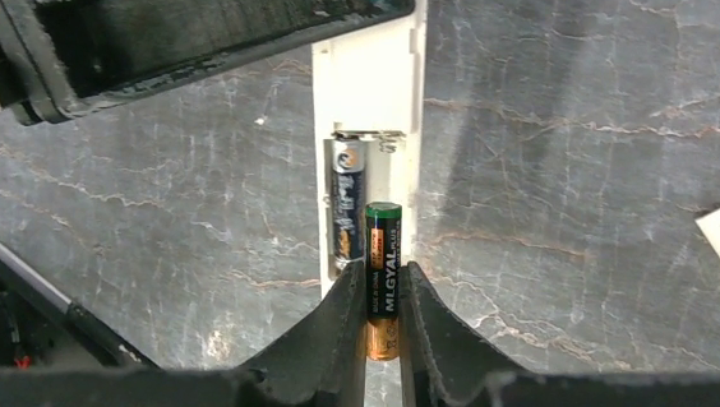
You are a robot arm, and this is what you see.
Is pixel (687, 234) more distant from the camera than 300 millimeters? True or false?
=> false
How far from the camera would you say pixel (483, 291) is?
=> 225 millimeters
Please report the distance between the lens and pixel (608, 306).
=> 203 millimeters
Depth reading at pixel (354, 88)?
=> 144 millimeters
